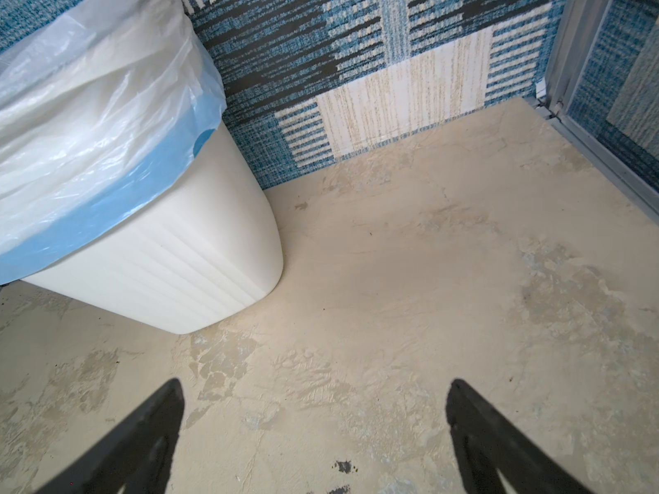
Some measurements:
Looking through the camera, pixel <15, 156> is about 15 cm away.
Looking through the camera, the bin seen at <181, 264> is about 26 cm away.
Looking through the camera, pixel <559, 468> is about 6 cm away.
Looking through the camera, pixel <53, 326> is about 48 cm away.
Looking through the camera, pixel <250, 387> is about 32 cm away.
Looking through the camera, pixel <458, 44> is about 39 cm away.
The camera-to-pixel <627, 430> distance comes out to 23 cm.
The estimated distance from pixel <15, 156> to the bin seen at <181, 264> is 14 cm.
